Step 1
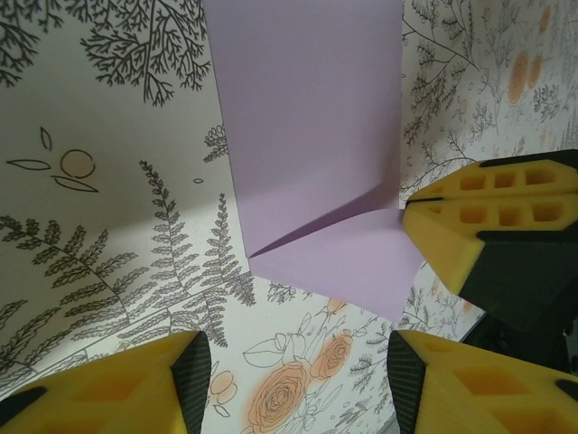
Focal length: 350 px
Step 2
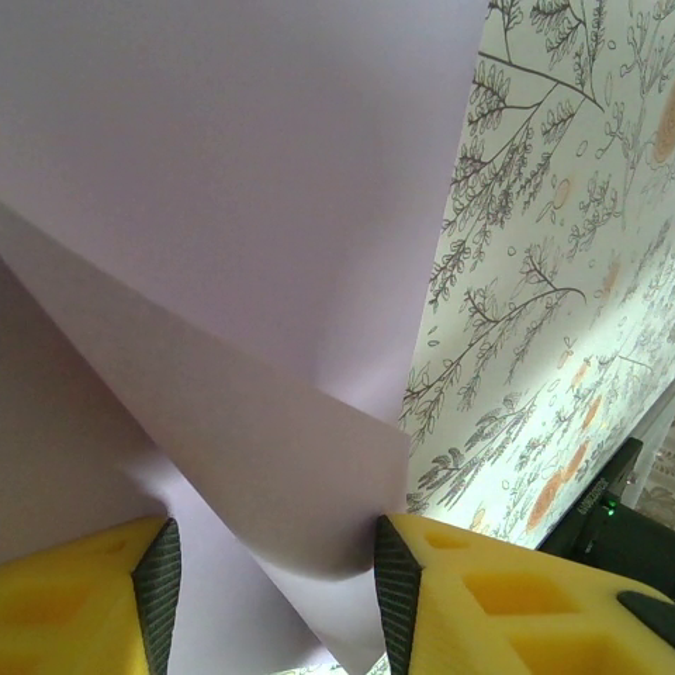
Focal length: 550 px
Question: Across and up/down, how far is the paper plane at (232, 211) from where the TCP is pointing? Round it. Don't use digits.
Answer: left one centimetre, up five centimetres

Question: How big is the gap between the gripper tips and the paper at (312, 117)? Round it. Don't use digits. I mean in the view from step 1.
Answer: eight centimetres

